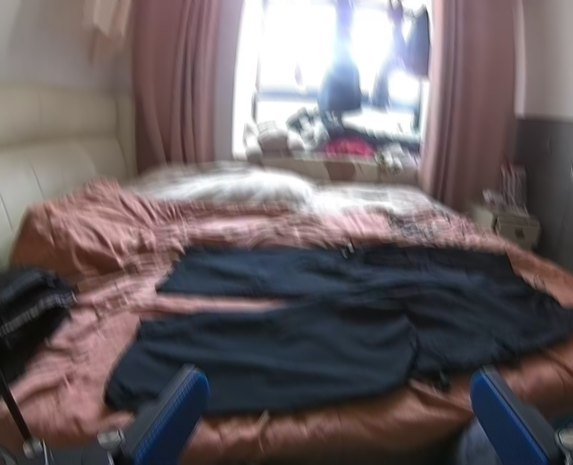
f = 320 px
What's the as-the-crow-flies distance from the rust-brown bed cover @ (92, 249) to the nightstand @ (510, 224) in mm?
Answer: I get 1975 mm.
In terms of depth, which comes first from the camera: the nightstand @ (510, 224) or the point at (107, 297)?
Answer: The point at (107, 297) is nearer.
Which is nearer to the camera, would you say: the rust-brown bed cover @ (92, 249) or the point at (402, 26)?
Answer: It's the rust-brown bed cover @ (92, 249).
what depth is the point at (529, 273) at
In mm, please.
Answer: The point at (529, 273) sits about 733 mm away.
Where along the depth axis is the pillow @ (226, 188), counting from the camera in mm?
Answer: 1322 mm.
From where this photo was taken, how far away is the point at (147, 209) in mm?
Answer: It's 1099 mm away.
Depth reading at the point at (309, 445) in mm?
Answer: I'd say 288 mm.
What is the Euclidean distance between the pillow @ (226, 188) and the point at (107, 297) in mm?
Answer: About 788 mm apart.
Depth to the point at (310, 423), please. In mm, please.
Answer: It's roughly 308 mm from the lens.
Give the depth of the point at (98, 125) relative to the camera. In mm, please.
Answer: Around 1378 mm.
